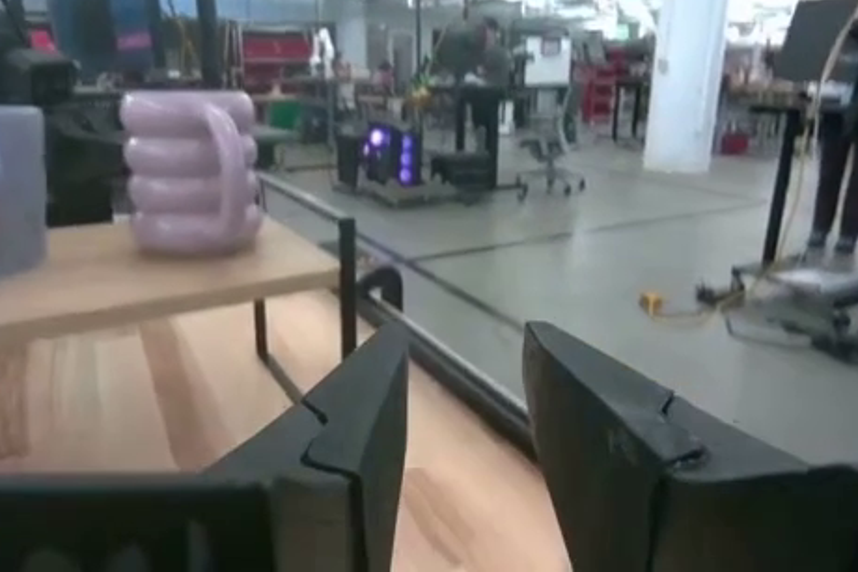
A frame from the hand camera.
Input: how much left or right till im lined up with the lilac mug
[A] left: 0.148 m
[B] right: 0.148 m
Output: [A]
Input: After going 0.5 m forward, am I still short of the lilac mug?
[A] Yes
[B] No
Output: [B]
